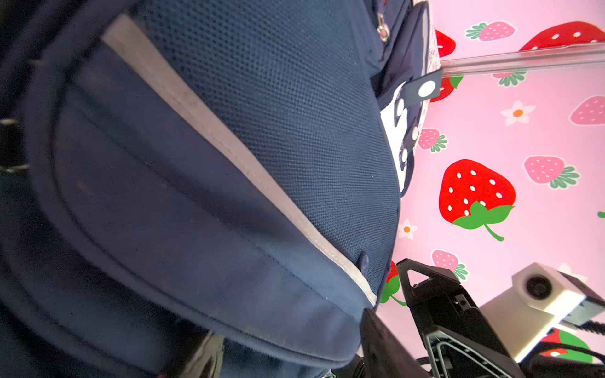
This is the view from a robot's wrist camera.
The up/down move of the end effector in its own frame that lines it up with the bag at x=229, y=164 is 6.4 centimetres up.
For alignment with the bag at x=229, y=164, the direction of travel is left.
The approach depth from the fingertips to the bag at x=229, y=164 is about 1.2 centimetres.
